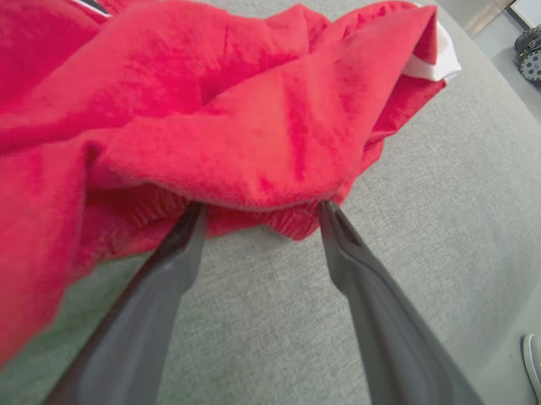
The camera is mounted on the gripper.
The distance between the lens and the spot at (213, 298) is 4.0 in.
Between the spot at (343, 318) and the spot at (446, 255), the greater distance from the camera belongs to the spot at (446, 255).
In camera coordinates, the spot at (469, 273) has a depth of 7.3 in.
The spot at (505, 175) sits 10.2 in from the camera.
